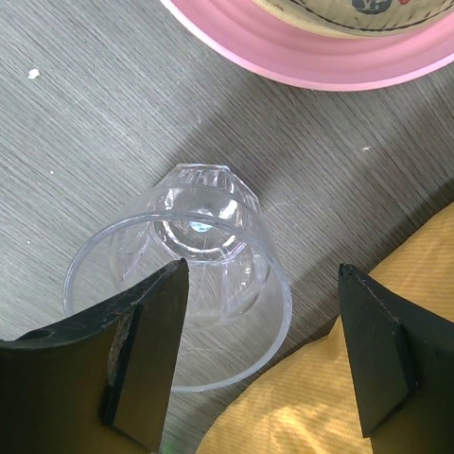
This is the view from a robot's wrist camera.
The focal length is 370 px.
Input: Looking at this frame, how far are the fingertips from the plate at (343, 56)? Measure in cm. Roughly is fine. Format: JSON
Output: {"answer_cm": 10}
